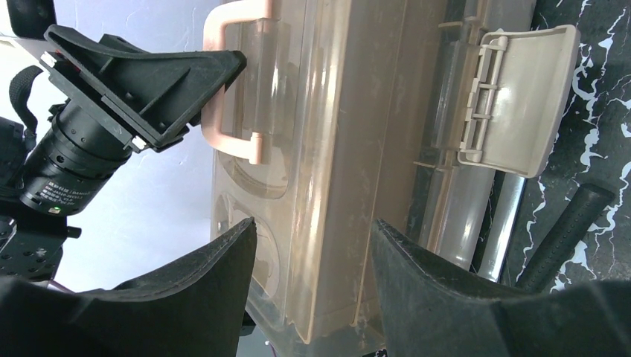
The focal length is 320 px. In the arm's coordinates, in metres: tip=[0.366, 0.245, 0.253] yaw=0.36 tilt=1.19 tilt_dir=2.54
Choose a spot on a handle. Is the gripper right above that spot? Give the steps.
Handle: at (592, 197)
Spot straight below the gripper: (529, 200)
Error right in the picture: about 0.047 m
Error up in the picture: about 0.005 m
Picture right, in the arm's axes = (cos(yaw), sin(yaw)) = (cos(0.36), sin(0.36)) = (0.936, 0.352)
Picture up, in the arm's axes = (-sin(yaw), cos(yaw)) = (-0.352, 0.936)
Move = error right * picture right + error up * picture up = 0.047 * (0.936, 0.352) + 0.005 * (-0.352, 0.936) = (0.042, 0.021) m
Target = tip + move = (0.366, 0.245) + (0.042, 0.021) = (0.408, 0.266) m
Distance to move = sqrt(0.042^2 + 0.021^2) = 0.047 m
Lined up (within 0.02 m)? 0.047 >= 0.02, so no
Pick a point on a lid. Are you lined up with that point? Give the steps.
Lid: at (520, 87)
Spot straight below the gripper: (529, 200)
Error right in the picture: about 0.032 m, ignoring height (the point only appears left of the landing spot because of the viewpoint)
Error up in the picture: about 0.078 m
Picture right, in the arm's axes = (cos(yaw), sin(yaw)) = (cos(0.36), sin(0.36)) = (0.936, 0.352)
Picture up, in the arm's axes = (-sin(yaw), cos(yaw)) = (-0.352, 0.936)
Move = error right * picture right + error up * picture up = 0.032 * (0.936, 0.352) + 0.078 * (-0.352, 0.936) = (0.002, 0.084) m
Target = tip + move = (0.366, 0.245) + (0.002, 0.084) = (0.368, 0.329) m
Distance to move = sqrt(0.002^2 + 0.084^2) = 0.084 m
Lined up (within 0.02 m)? 0.084 >= 0.02, so no
